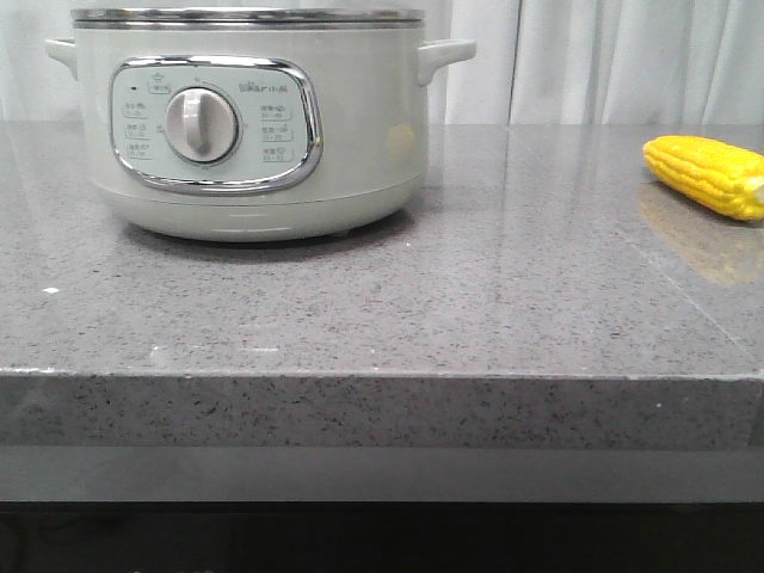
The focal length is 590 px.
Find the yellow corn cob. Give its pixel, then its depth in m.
(720, 177), 0.418 m
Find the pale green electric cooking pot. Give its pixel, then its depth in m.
(208, 124), 0.316 m
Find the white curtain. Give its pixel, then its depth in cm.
(533, 62), 80.1 cm
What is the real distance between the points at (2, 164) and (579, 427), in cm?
92.6
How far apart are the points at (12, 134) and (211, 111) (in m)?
0.710
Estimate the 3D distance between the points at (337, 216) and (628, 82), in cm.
61.9
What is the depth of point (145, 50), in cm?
32.1
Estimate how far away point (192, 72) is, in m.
0.314
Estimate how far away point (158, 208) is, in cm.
35.2
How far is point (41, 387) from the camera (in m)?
0.255
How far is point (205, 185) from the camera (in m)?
0.328
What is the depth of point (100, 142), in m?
0.365
